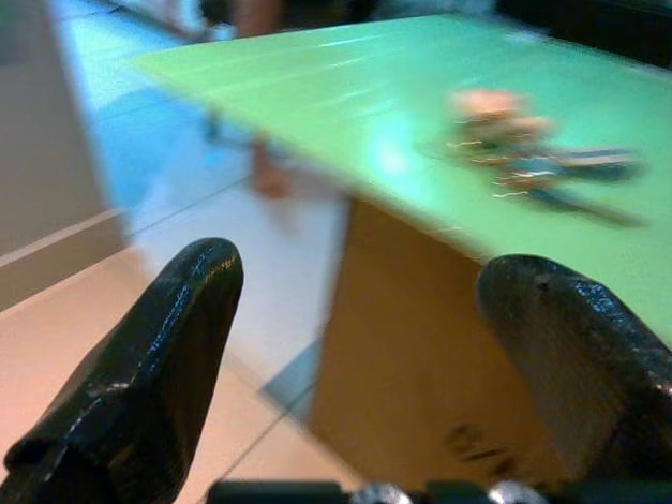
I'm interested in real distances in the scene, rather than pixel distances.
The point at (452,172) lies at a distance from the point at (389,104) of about 8.3 centimetres.
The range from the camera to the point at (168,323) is 6.5 centimetres.
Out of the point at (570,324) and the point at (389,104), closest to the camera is the point at (570,324).
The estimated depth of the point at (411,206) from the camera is 18.2 centimetres.
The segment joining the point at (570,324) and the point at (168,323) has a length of 6.5 centimetres.
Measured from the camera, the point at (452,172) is 20.0 centimetres away.
